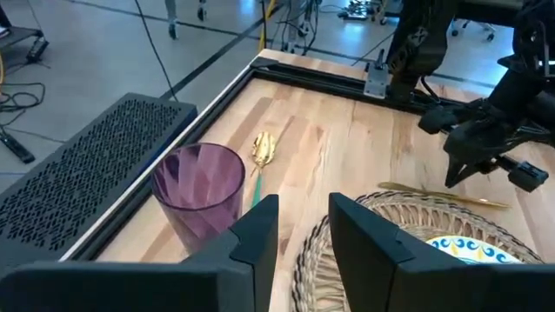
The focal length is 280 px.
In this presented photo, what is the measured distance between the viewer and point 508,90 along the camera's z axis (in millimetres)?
373

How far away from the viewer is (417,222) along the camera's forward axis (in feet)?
1.425

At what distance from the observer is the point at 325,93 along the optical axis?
705mm

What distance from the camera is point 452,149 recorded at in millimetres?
407

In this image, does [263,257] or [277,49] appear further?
[277,49]

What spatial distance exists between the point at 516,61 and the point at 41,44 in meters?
3.050

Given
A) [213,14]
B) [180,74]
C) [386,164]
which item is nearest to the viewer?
[386,164]

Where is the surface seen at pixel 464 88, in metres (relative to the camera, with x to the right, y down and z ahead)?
(1.582, -0.572, 2.352)

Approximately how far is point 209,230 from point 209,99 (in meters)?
1.827

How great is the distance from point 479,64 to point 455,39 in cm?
62.5

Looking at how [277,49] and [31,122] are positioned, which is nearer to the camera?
[31,122]

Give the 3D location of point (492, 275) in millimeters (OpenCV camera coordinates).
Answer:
(27, 15, 35)

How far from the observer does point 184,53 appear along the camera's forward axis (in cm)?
250.0

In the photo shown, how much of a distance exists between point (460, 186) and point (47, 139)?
77.45 inches

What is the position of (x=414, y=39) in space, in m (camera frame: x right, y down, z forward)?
(0.278, -0.236, 0.567)

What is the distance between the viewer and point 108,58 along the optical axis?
2.335m

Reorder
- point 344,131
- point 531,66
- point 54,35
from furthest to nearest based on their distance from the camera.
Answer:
point 54,35 → point 344,131 → point 531,66

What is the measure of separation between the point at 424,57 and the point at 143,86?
1993 mm

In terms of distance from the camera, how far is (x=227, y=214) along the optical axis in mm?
272

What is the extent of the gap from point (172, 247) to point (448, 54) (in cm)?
330.5

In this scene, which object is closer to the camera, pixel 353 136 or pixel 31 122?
pixel 353 136

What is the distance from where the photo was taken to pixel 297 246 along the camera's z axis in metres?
0.396

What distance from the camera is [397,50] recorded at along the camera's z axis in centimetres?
62.0
